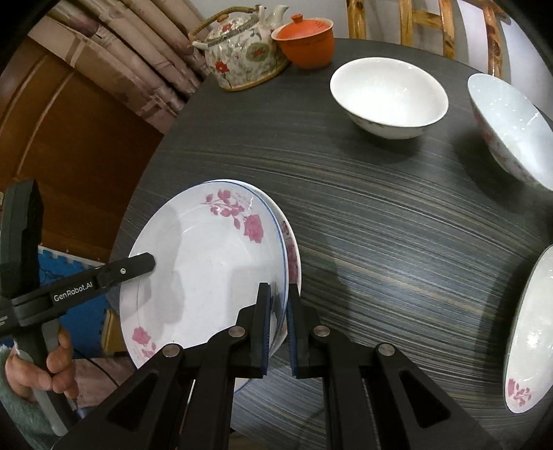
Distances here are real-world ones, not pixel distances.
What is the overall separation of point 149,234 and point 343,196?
184 millimetres

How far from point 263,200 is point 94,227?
864 mm

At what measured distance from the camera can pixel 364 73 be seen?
0.522ft

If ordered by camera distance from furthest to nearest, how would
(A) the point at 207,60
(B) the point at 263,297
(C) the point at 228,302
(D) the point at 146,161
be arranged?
(D) the point at 146,161, (A) the point at 207,60, (C) the point at 228,302, (B) the point at 263,297

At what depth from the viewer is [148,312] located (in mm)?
165

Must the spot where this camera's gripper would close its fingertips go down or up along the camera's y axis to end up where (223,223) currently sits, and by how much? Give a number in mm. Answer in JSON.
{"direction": "up", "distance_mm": 45}

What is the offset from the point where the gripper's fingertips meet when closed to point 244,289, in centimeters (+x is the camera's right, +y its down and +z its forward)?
(-2.2, 0.1, 1.4)

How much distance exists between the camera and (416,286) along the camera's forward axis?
0.141 meters

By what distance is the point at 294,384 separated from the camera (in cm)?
15.3

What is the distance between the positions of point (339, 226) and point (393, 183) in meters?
0.066

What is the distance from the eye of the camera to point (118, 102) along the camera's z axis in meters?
0.510

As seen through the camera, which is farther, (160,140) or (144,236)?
(160,140)

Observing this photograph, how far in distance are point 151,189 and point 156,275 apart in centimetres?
18.1

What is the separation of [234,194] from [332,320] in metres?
0.125

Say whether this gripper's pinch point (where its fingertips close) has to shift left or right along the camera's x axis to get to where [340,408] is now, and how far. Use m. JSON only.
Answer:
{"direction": "right", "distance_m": 0.016}

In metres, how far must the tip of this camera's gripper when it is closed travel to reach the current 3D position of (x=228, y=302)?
0.041

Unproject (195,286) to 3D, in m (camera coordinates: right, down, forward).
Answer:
(-0.065, 0.042, 0.163)

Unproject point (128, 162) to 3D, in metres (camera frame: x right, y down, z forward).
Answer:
(-0.586, -0.288, 0.668)

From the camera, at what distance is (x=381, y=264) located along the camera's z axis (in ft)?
0.512

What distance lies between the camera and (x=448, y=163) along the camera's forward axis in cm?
14.9

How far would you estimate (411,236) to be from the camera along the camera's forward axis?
0.498 feet

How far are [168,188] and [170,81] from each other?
0.542m

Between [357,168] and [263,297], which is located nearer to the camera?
[263,297]

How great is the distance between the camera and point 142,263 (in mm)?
167

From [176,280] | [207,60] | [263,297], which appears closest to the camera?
[263,297]

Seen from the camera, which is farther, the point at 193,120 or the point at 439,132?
the point at 193,120

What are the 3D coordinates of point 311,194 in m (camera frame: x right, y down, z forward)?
(0.034, -0.037, 0.194)
